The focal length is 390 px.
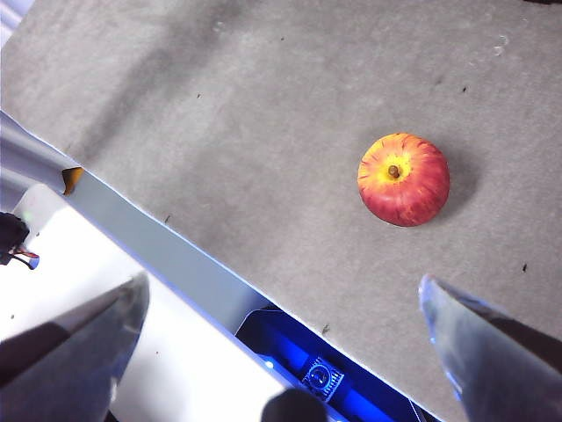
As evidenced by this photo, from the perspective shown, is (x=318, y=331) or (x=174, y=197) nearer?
(x=318, y=331)

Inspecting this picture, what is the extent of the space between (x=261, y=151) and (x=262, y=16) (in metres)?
0.187

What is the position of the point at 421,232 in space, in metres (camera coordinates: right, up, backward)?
(0.113, -0.019, -0.338)

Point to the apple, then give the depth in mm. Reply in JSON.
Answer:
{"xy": [404, 180], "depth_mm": 294}

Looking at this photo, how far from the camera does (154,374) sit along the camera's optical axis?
389mm

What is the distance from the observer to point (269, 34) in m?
0.477

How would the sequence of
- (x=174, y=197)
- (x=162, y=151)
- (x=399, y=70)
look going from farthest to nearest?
(x=162, y=151), (x=174, y=197), (x=399, y=70)

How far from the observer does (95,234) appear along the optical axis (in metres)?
0.482

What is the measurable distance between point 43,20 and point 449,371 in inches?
33.04

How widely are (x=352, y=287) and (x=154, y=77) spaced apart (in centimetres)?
38.7

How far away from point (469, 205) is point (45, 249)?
494 mm

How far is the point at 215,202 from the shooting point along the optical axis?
429mm

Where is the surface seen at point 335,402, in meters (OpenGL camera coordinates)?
(0.107, -0.439, -0.907)

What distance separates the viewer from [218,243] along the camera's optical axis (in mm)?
413

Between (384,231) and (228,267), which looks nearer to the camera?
(384,231)

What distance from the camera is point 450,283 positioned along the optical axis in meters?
0.317

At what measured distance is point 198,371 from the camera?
372 mm

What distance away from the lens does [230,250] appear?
1.327 feet
